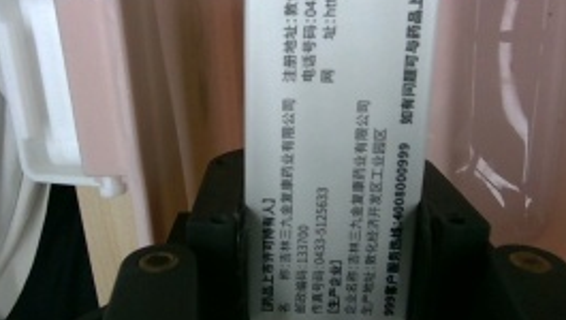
For this image, is the camera closer to the spot at pixel x=381, y=116 or not, when compared with the spot at pixel x=54, y=84? Reply YES or NO. YES
Let me check the distance from the spot at pixel x=381, y=116 to the spot at pixel x=310, y=263. 2.6 cm
depth from camera for the spot at pixel x=498, y=112 20.8 cm
farther from camera: the spot at pixel x=1, y=222 or the spot at pixel x=421, y=312? the spot at pixel x=1, y=222
Along the viewing direction, how far away is the spot at pixel x=310, y=263? 7.3 cm
Can you tell how far the spot at pixel x=297, y=144 is from the camera? 6.6 cm
how far between the spot at pixel x=297, y=144 and the spot at pixel x=54, y=84 6.6 cm
Work out how far the spot at pixel x=421, y=312 is from the spot at pixel x=498, y=112. 16.3 cm
